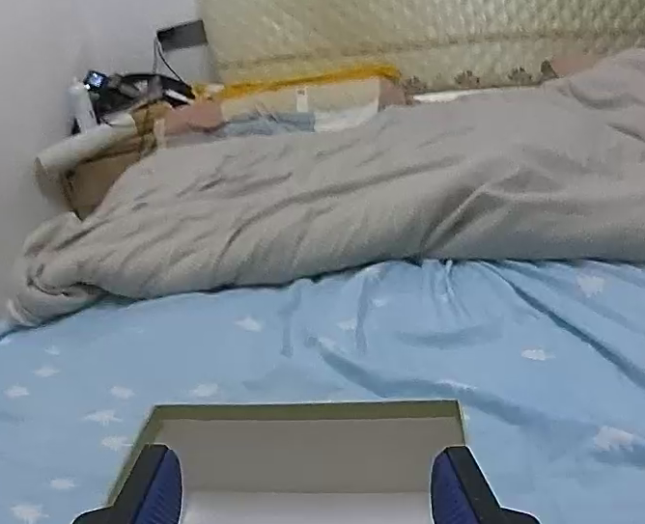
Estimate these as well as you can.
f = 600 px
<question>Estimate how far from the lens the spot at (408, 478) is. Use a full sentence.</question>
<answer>The spot at (408, 478) appears at a camera distance of 459 mm.</answer>
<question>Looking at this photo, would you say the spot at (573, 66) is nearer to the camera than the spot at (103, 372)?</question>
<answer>No</answer>
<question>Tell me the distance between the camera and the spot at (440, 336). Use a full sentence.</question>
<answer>The depth of the spot at (440, 336) is 652 mm.</answer>
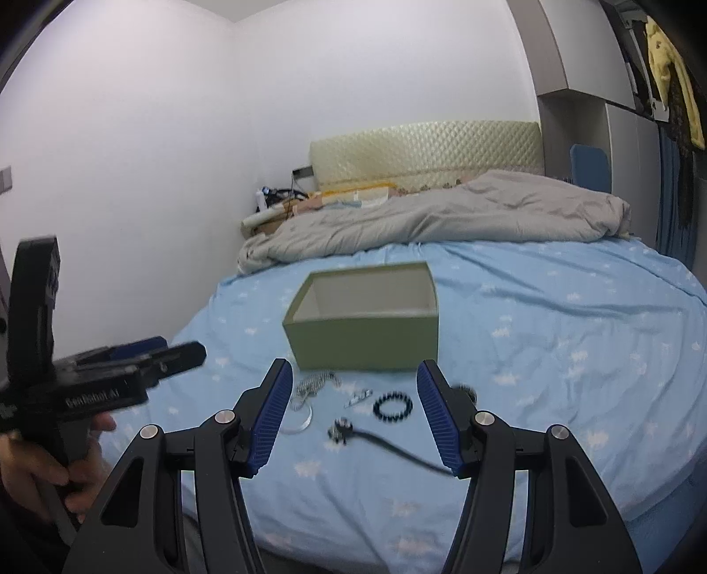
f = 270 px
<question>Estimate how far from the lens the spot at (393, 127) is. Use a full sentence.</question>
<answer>The spot at (393, 127) appears at a camera distance of 1656 mm.</answer>
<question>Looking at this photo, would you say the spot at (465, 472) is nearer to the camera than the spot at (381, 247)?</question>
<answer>Yes</answer>
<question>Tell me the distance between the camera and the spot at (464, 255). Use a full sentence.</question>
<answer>The depth of the spot at (464, 255) is 739 mm.</answer>
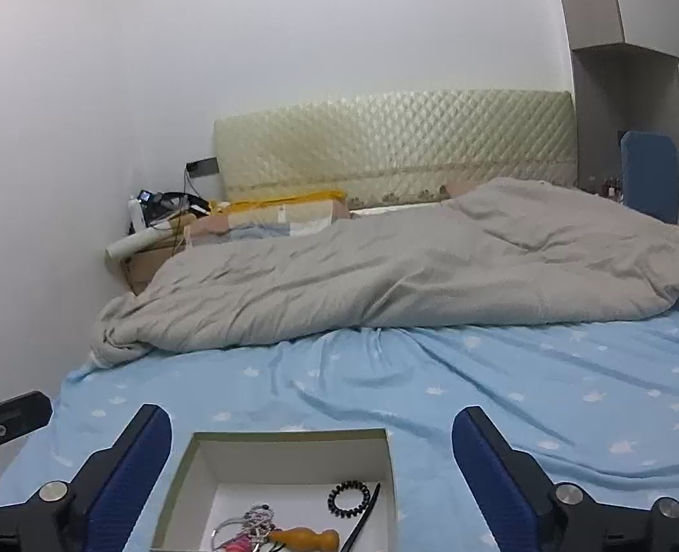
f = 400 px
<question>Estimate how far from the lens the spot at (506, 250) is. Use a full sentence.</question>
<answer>The spot at (506, 250) appears at a camera distance of 1060 mm.</answer>
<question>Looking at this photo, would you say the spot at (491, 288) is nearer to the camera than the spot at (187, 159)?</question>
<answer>Yes</answer>
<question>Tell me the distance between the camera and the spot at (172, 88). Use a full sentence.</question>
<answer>The depth of the spot at (172, 88) is 1765 mm.</answer>
